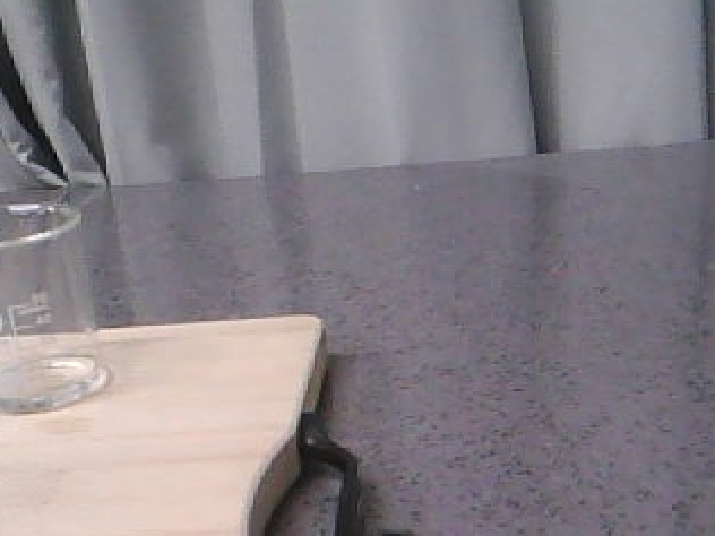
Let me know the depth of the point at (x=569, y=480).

32.7 centimeters

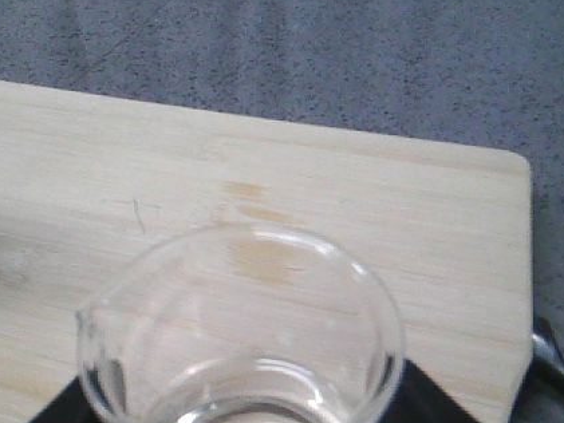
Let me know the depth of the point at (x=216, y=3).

42.7 centimeters

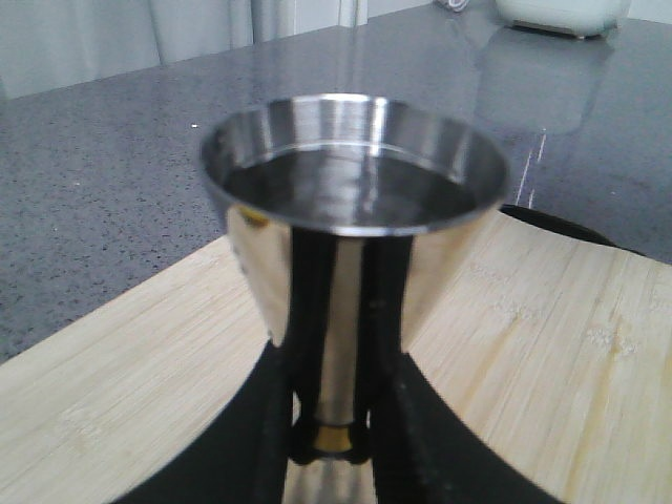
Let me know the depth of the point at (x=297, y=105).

9.9 centimeters

